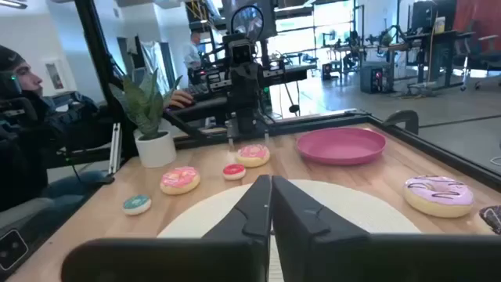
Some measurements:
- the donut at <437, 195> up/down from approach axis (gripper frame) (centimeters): down by 13.2
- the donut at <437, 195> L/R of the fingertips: right
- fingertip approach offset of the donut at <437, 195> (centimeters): 20.3
